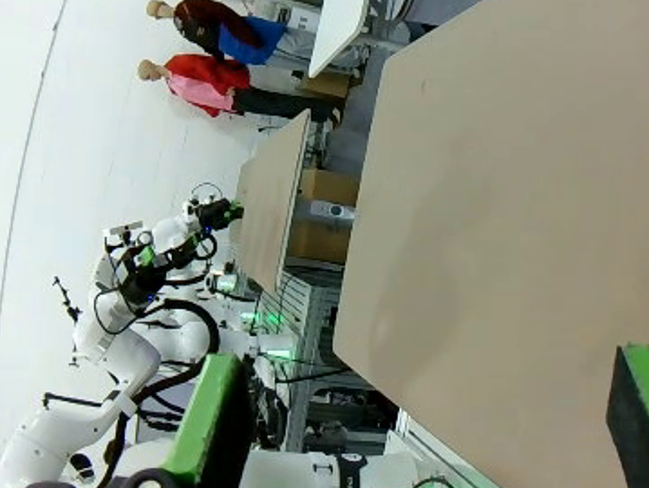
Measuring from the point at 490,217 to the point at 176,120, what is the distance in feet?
15.07

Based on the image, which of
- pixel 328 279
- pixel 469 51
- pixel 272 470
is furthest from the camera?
pixel 328 279

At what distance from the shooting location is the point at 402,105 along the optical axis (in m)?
1.14

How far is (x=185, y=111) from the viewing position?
16.539 feet

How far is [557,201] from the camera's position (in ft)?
2.04

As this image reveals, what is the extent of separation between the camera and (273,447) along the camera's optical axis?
7.331ft

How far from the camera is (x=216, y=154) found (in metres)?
5.19

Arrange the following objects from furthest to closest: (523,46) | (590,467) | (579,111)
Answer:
1. (523,46)
2. (579,111)
3. (590,467)

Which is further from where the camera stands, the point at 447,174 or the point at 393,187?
the point at 393,187

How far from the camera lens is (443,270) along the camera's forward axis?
85.8 centimetres

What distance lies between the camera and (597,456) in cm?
50.0

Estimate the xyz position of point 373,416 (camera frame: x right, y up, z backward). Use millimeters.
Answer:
(195, -733, -2723)

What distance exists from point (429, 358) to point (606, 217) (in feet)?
1.22

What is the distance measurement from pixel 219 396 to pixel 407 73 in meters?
1.07

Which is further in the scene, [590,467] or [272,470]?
[272,470]

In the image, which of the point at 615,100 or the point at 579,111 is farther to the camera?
the point at 579,111

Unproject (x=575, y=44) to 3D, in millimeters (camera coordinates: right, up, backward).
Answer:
(260, 207, -627)

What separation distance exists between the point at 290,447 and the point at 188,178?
3.38m

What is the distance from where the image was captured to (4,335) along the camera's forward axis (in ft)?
16.07

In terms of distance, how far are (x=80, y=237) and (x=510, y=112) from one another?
4734 millimetres

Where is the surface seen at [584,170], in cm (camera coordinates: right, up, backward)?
(24.6, 6.8, -58.7)

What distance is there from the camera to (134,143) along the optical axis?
196.00 inches

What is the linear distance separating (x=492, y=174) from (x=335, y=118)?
15.532 ft
